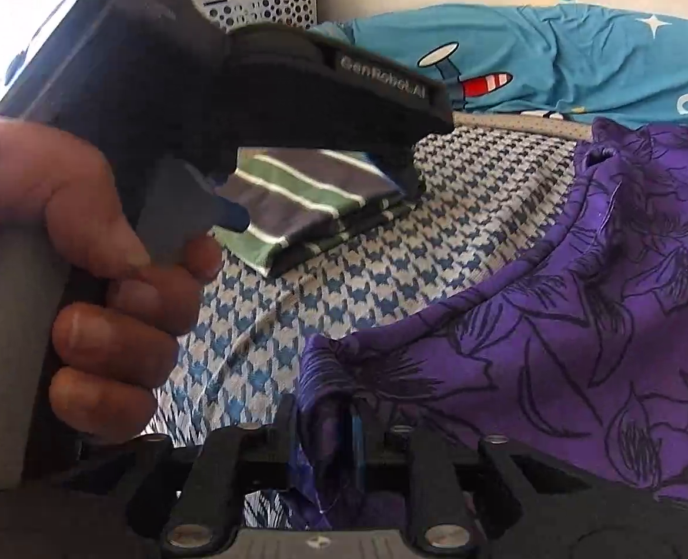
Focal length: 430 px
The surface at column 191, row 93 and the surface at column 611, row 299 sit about 21.7 cm from each other.
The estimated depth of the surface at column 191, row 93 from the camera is 11.4 cm.
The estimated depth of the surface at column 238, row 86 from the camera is 11.8 cm.
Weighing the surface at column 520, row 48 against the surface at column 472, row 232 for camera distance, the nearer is the surface at column 472, row 232.
